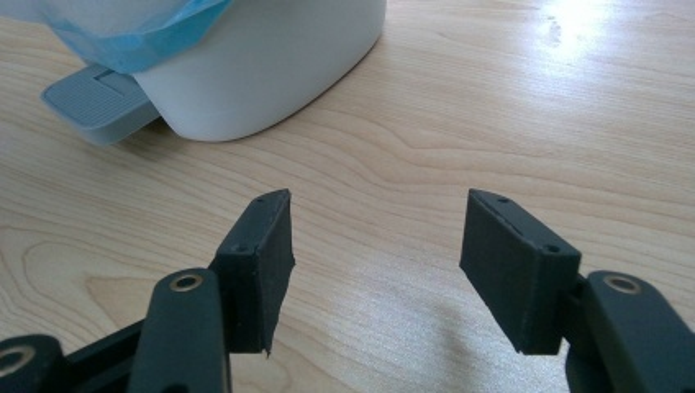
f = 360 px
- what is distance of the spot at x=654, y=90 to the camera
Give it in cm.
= 18.4
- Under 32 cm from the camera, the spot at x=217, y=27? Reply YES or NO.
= YES.
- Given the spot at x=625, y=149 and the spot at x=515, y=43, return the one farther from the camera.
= spot at x=515, y=43
